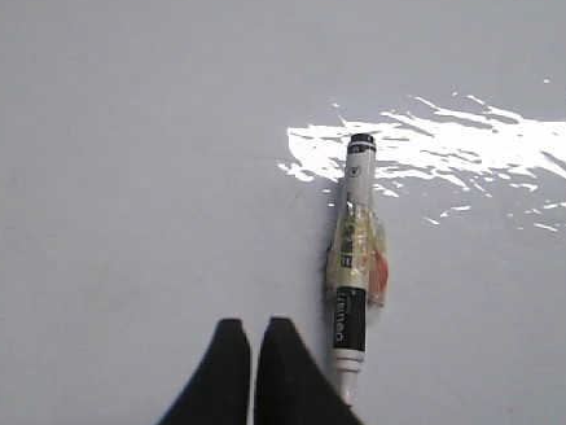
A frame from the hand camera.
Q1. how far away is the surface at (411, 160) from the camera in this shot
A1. Depth: 354mm.

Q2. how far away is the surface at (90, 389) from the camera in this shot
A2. Depth: 296mm.

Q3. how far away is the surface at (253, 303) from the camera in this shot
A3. Depth: 318mm.

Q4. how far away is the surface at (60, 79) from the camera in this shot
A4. Depth: 355mm.

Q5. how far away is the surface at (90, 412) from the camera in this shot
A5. Depth: 293mm.

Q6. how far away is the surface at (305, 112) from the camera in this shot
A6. Depth: 361mm.

